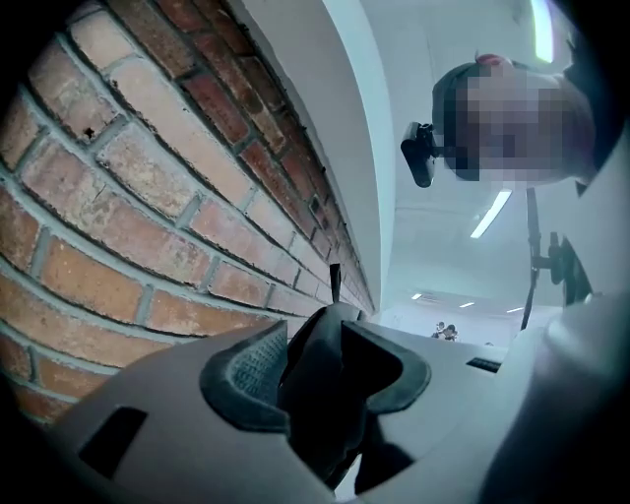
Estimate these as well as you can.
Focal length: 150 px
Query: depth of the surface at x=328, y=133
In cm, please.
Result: Its depth is about 22.8 cm.
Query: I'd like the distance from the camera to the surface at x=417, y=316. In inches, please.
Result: Approximately 148.6 in.
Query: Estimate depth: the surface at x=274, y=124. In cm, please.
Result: I'd say 20.2 cm.
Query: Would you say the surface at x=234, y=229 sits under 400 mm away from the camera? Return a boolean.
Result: true
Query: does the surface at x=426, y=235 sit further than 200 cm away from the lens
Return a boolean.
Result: true
